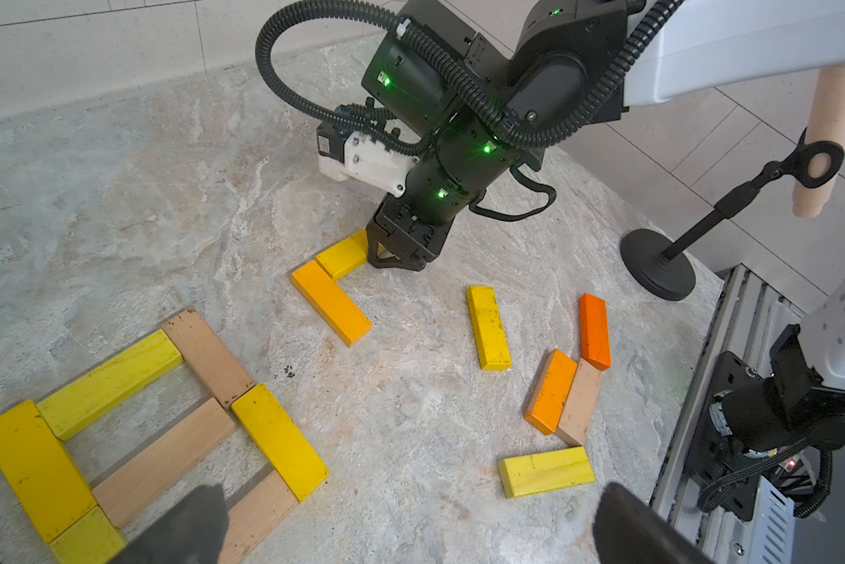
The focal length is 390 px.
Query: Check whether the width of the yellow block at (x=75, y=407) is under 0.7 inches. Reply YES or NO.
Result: NO
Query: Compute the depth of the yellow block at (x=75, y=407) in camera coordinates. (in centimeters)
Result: 27.9 centimeters
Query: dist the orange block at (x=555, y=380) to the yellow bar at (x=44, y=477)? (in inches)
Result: 16.5 inches
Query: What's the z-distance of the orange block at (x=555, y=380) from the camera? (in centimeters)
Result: 40.6 centimeters
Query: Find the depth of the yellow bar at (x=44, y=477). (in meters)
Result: 0.254 meters
